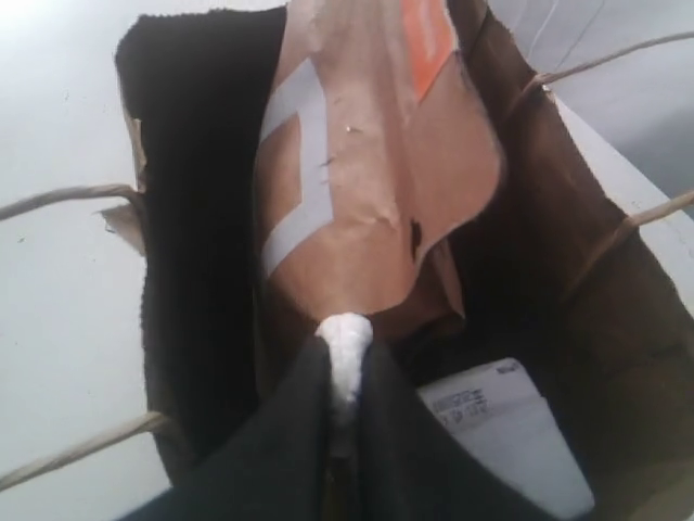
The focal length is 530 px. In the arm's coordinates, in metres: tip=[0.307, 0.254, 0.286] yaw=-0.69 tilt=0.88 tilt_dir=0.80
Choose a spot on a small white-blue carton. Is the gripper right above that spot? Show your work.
Small white-blue carton: pixel (499, 429)
Spot straight below the gripper: (294, 487)
Gap right in the picture ≈ 0.043 m
Gap up in the picture ≈ -0.006 m (as if seen from straight overhead; perspective puts the point's pixel above the landing spot)
Picture right, in the arm's axes = (cos(yaw), sin(yaw)) = (cos(-0.69), sin(-0.69)) = (0.771, -0.637)
Picture up, in the arm's axes = (-sin(yaw), cos(yaw)) = (0.637, 0.771)
Move = gap right · picture right + gap up · picture up = 0.043 · (0.771, -0.637) + (-0.006) · (0.637, 0.771) = (0.029, -0.032) m
Goal = tip + move = (0.307, 0.254) + (0.029, -0.032) = (0.336, 0.222) m
Length of the move = √(0.029² + (-0.032)²) = 0.043 m
Lined up (within 0.02 m)? 0.043 ≥ 0.02, so no
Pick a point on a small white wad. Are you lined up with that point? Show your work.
Small white wad: pixel (345, 340)
Spot straight below the gripper: (294, 487)
Gap right in the picture ≈ -0.001 m
Gap up in the picture ≈ 0.004 m
Picture right, in the arm's axes = (cos(yaw), sin(yaw)) = (cos(-0.69), sin(-0.69)) = (0.771, -0.637)
Picture up, in the arm's axes = (-sin(yaw), cos(yaw)) = (0.637, 0.771)
Move = gap right · picture right + gap up · picture up = -0.001 · (0.771, -0.637) + 0.004 · (0.637, 0.771) = (0.002, 0.004) m
Goal = tip + move = (0.307, 0.254) + (0.002, 0.004) = (0.309, 0.258) m
Length of the move = √(0.002² + 0.004²) = 0.004 m
Lined up (within 0.02 m)? 0.004 < 0.02, so yes
